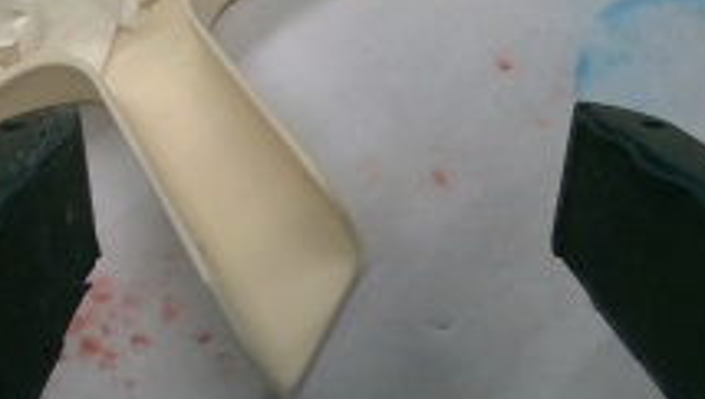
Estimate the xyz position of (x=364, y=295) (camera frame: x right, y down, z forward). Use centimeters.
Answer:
(0.2, 1.8, 13.7)

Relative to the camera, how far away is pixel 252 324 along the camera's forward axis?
0.137 m

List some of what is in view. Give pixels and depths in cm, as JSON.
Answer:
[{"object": "dustpan", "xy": [87, 14], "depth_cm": 17.2}]

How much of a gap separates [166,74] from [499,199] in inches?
3.16

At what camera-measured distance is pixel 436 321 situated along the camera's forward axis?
0.133 meters

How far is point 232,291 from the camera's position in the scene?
0.460 ft

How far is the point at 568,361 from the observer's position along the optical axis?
0.419 feet

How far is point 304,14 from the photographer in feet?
0.544

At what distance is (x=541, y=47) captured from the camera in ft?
0.506

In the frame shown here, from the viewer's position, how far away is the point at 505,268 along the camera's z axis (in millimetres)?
136

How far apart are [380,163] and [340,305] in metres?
0.031

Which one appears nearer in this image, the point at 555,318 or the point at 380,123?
the point at 555,318

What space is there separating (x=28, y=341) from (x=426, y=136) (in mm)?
90

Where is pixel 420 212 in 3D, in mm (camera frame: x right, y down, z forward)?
(13, 3, 142)

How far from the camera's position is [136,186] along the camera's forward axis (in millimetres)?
153

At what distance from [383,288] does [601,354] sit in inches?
1.55

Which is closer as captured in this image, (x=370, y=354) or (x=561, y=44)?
(x=370, y=354)

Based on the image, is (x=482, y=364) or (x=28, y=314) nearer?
(x=28, y=314)
